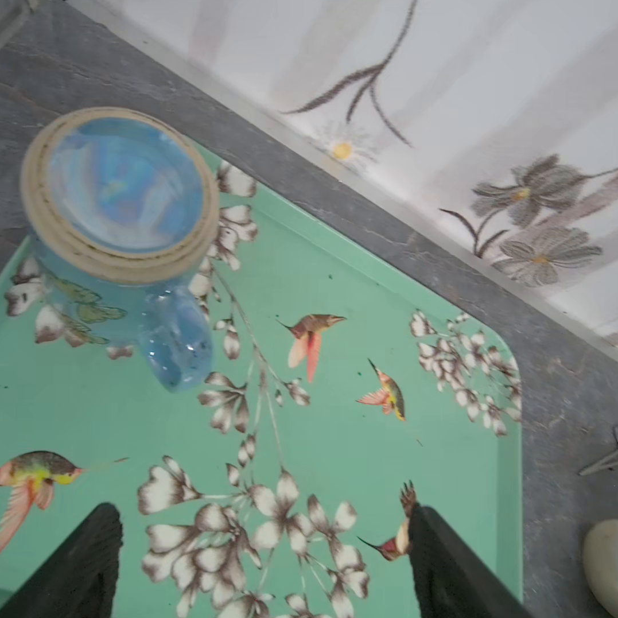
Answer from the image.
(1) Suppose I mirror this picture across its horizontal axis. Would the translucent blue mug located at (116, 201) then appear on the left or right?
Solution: left
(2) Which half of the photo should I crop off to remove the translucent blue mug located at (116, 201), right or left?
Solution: left
